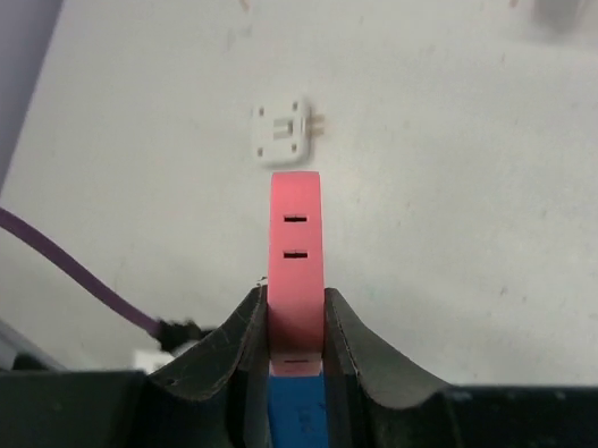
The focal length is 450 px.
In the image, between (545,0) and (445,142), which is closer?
(545,0)

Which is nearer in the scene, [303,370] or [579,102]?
[303,370]

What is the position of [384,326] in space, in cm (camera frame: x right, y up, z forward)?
(7.1, -8.6, 37.0)

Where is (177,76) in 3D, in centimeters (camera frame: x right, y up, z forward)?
(-13.6, 16.5, 50.8)

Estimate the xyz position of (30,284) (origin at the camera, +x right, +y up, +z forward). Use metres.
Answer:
(-0.346, -0.077, 0.567)

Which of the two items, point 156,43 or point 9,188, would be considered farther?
point 9,188

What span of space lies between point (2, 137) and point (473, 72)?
2.029 feet

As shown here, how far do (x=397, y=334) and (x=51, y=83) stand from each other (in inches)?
21.78

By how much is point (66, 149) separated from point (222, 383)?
1.930 feet

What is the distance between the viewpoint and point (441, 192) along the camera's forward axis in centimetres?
36.6

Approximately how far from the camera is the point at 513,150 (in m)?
0.348

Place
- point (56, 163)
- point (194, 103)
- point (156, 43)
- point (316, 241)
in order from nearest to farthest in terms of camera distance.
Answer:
point (316, 241) < point (194, 103) < point (156, 43) < point (56, 163)

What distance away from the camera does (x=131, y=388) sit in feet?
0.129

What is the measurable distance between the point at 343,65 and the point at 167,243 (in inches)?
10.06

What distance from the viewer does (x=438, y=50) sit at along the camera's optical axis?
38.4cm

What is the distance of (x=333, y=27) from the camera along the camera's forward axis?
1.414ft

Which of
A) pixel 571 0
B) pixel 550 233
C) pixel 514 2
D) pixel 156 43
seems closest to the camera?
pixel 571 0

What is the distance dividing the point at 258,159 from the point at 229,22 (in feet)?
0.557

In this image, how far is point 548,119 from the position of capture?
340 millimetres

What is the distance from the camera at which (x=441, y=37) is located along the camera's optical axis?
385 mm

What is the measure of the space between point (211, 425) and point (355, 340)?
4.3 cm

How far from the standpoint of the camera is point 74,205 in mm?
551

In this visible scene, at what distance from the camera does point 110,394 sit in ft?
0.121
